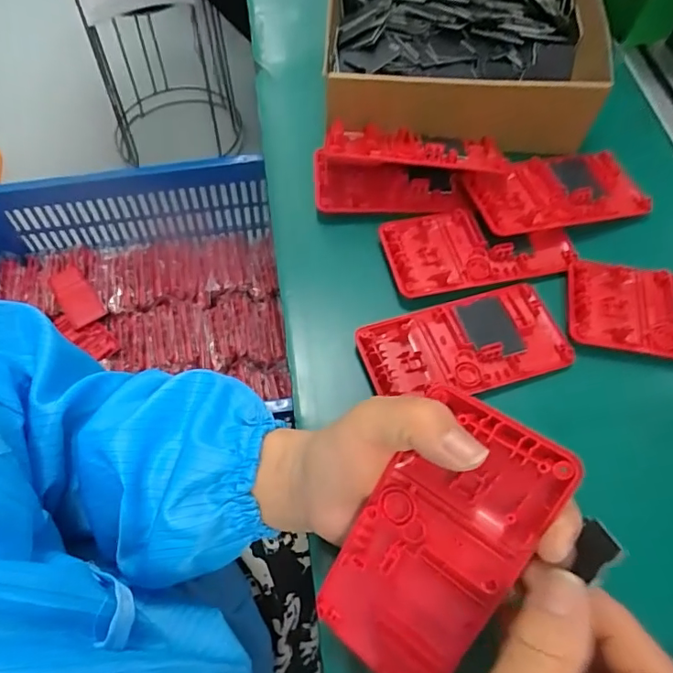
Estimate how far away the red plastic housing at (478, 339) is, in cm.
30.7
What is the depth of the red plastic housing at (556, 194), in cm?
34.6
